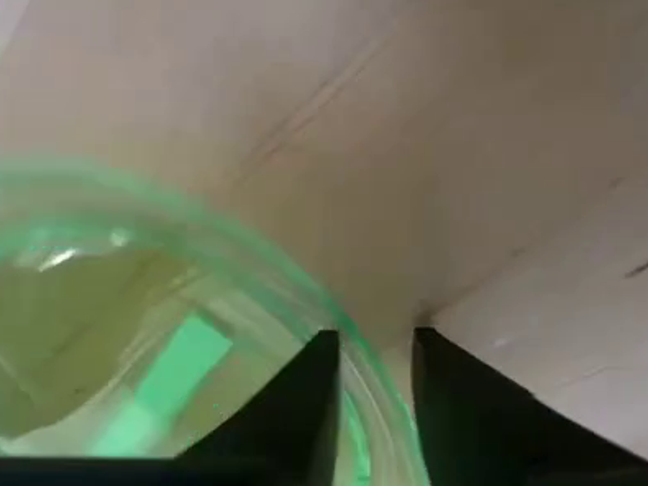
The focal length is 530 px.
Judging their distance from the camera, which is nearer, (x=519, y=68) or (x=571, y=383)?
(x=519, y=68)

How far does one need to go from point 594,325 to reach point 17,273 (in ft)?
0.407

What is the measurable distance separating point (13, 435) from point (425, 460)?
0.119 metres

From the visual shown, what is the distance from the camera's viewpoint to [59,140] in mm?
106

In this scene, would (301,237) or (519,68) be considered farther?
(301,237)

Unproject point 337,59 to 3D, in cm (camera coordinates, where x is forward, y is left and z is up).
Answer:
(8.8, -0.2, 3.0)

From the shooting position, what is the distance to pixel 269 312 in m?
0.111

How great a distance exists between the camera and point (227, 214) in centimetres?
10.6

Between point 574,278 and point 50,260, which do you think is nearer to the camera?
point 574,278

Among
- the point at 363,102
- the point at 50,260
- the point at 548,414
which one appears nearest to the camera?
the point at 548,414

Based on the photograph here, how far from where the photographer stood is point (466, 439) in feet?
0.238

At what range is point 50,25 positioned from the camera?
0.097 meters

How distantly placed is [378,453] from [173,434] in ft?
0.169

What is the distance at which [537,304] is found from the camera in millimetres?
99

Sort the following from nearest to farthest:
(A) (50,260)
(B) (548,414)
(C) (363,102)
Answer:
(B) (548,414) → (C) (363,102) → (A) (50,260)

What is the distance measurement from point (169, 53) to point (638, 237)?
3.42 inches

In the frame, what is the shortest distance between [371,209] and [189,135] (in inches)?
1.45

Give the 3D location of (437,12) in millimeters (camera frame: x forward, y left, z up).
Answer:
(82, -17, 35)

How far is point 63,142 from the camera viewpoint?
4.18 inches

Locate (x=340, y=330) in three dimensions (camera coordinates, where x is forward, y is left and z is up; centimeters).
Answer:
(10.9, -0.3, -1.8)

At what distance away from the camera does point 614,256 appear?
92mm

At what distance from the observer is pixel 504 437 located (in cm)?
6.2

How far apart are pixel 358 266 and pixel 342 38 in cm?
4.2
